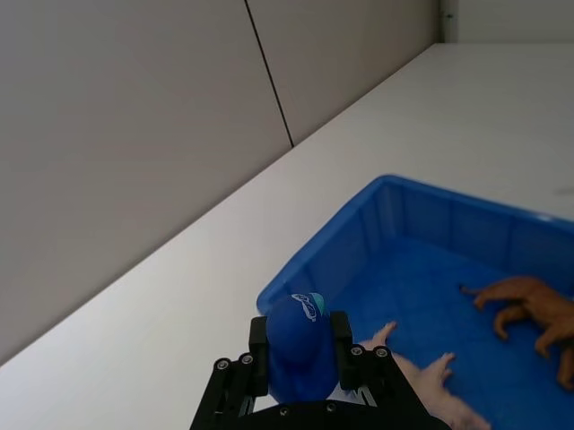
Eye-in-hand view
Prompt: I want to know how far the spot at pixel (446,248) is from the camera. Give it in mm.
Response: 328 millimetres.

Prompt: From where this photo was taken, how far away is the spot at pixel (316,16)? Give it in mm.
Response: 521 millimetres.

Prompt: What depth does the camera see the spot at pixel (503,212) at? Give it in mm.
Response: 262 millimetres.

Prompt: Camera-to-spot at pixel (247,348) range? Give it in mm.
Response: 314 millimetres.

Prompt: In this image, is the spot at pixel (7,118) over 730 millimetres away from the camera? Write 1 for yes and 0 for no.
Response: 0

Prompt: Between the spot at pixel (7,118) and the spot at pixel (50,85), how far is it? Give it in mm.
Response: 49 millimetres.

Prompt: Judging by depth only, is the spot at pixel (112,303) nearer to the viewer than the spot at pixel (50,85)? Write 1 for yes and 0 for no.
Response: 0

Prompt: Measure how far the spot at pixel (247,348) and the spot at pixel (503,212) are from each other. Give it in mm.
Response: 238 millimetres.

